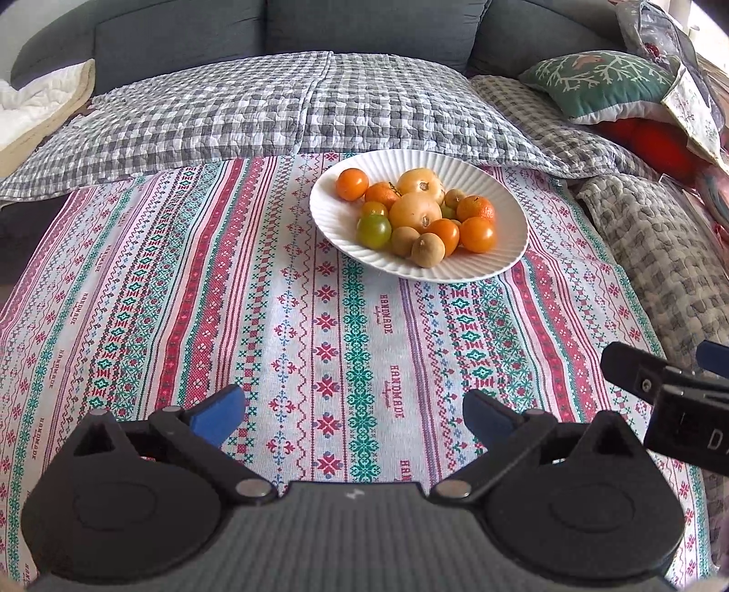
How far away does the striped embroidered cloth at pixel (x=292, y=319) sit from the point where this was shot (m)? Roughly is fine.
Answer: 0.27 metres
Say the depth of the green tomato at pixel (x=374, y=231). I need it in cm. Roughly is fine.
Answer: 27 centimetres
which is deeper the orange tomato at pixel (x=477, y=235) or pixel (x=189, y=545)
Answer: the orange tomato at pixel (x=477, y=235)
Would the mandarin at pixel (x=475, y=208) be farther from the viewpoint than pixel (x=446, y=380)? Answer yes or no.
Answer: yes
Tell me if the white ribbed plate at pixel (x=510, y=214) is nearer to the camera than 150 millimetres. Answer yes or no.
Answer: no
